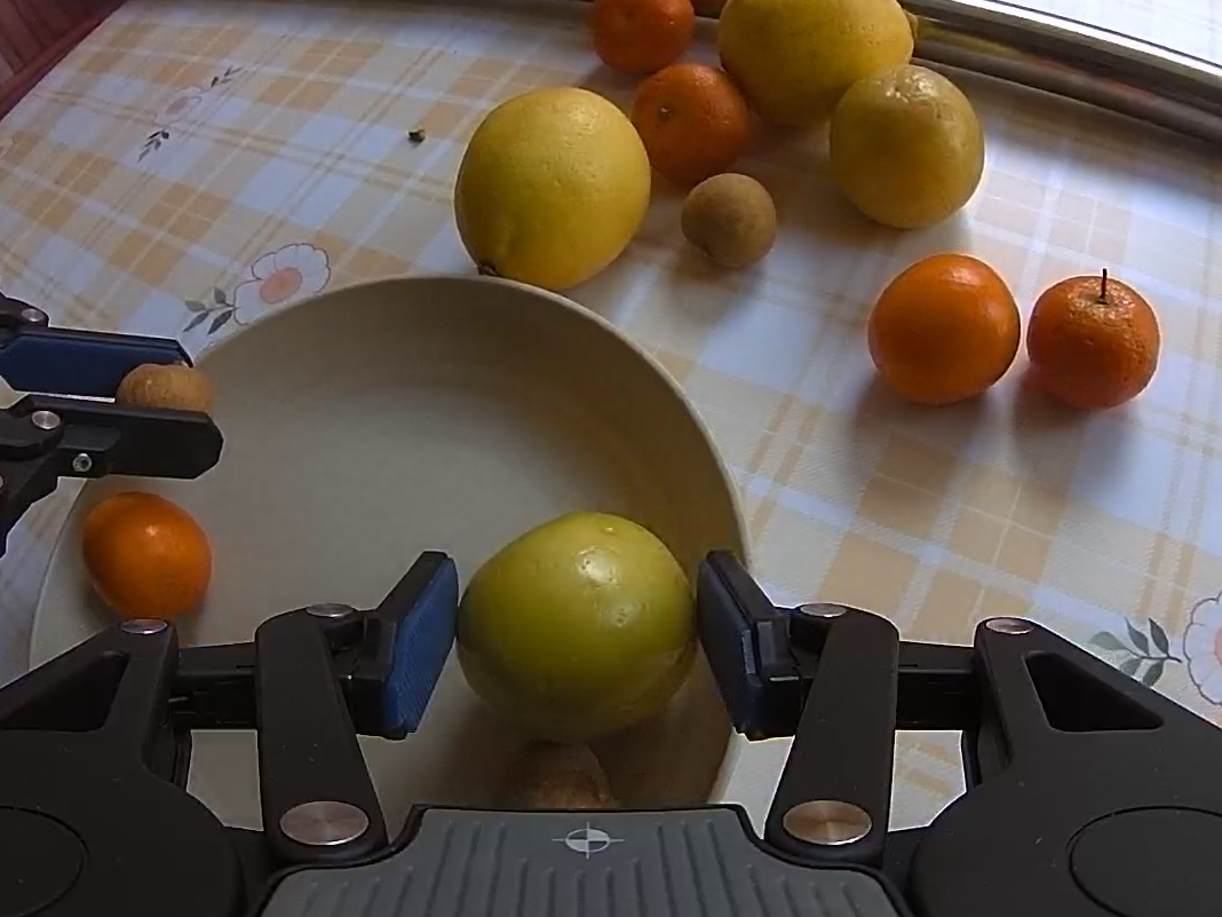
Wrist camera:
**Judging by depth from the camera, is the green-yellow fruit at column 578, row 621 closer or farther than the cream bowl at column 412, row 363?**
closer

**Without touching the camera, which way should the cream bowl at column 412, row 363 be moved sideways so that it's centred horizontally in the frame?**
right

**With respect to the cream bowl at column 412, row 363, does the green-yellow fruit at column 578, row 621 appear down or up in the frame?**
down

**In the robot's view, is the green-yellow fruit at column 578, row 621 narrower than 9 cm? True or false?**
true

